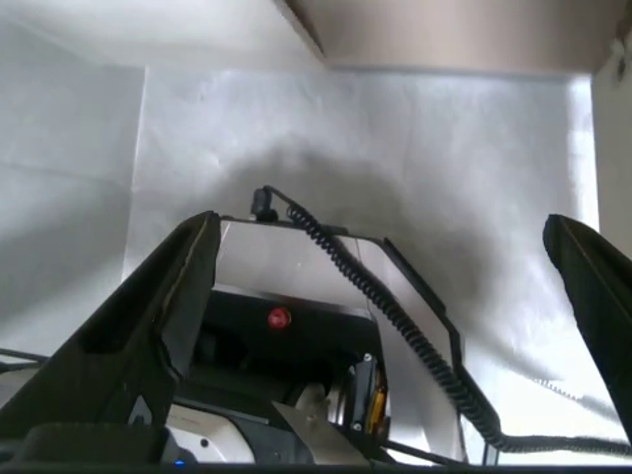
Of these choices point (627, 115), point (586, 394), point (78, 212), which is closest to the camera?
point (627, 115)

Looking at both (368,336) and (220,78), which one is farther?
(220,78)

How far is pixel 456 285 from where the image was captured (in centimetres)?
71.3

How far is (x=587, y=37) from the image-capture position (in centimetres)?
54.8

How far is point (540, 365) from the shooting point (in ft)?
2.176

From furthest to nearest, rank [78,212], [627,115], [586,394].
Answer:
[78,212], [586,394], [627,115]

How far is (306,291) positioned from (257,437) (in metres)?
0.214

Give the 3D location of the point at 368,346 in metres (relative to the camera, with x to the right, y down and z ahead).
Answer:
(0.065, 0.136, 0.528)

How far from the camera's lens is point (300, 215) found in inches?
21.89

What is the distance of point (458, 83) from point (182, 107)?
1.741ft

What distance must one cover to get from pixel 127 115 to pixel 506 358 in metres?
0.842

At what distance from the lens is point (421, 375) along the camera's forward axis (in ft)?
1.664

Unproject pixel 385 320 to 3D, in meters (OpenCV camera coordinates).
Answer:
(0.084, 0.102, 0.518)

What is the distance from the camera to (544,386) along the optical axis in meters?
0.661

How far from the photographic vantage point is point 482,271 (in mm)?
695

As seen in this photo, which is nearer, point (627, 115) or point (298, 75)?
point (627, 115)

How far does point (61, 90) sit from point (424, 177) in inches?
24.40

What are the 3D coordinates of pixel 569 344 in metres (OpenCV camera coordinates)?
(0.402, 0.171, 0.649)

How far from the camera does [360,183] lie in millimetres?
763

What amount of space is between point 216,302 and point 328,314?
0.160m

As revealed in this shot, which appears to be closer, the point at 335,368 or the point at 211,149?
the point at 335,368

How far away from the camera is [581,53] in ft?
1.808

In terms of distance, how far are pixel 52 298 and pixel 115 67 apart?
441 millimetres
